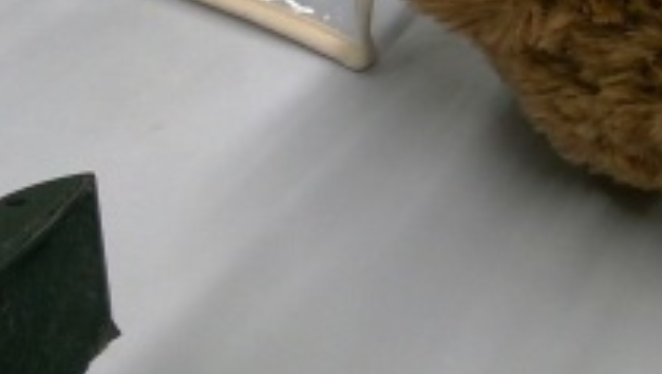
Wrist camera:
**What's the distance from my viewpoint to the spot at pixel (644, 61)? Answer in a sentence.**
Relative to the camera, the spot at pixel (644, 61) sits at a depth of 5.9 inches.

**Would you say the spot at pixel (258, 134) sits under 6 inches away from the camera?**
No.

**From the camera's point of view, is the spot at pixel (207, 64) more than 6.8 inches away?**
Yes.

